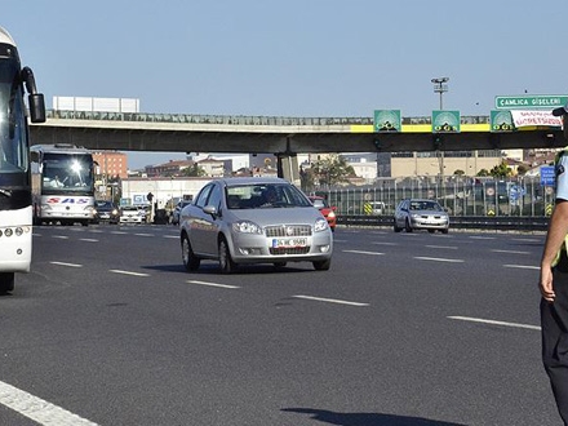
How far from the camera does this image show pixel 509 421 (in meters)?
7.89

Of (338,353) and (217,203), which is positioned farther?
(217,203)

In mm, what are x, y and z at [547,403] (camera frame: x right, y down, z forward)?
(1557, 1123, 8529)

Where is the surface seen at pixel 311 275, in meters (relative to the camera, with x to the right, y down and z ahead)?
(0.42, 0.94, 21.77)

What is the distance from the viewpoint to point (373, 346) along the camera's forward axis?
1173 centimetres

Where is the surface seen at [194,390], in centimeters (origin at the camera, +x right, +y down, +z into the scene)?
(-58, 114, 925)

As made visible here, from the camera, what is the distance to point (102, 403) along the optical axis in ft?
28.5

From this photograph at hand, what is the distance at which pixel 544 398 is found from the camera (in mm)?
8741

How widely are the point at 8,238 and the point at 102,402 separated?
29.2 ft

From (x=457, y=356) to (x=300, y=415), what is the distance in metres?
2.96

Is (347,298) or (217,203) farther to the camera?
(217,203)

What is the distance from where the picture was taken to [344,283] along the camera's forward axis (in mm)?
19872

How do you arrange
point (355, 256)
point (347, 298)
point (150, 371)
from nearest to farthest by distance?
point (150, 371) → point (347, 298) → point (355, 256)

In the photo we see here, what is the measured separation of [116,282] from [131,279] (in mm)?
628

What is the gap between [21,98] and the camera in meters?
17.9

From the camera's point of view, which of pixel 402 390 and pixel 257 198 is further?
pixel 257 198

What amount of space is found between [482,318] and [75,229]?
43592 mm

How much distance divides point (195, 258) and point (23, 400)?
1543cm

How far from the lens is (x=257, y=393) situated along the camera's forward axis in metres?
9.11

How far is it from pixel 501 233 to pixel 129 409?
47858 mm

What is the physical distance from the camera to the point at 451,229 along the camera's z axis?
63.7 m

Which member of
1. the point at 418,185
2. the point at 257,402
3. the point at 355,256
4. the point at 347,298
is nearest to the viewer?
the point at 257,402

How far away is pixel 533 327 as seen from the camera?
43.0 ft
